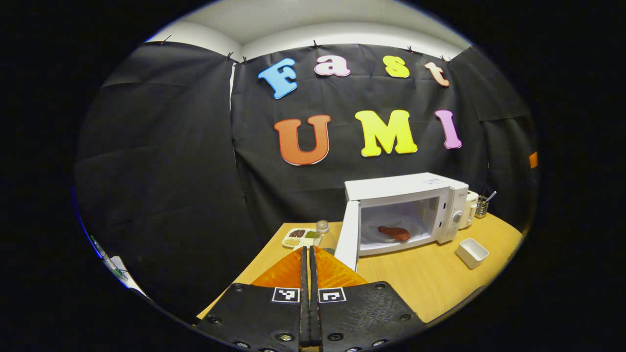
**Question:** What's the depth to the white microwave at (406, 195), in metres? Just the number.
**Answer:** 0.348

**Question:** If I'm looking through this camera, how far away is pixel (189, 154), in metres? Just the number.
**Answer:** 0.552

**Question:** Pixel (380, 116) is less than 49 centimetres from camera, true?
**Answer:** no

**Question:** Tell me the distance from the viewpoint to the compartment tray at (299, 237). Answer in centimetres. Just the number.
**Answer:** 59.3

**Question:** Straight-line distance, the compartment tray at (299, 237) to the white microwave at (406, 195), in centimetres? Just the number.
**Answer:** 44.2

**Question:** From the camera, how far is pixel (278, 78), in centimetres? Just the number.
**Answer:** 76.6

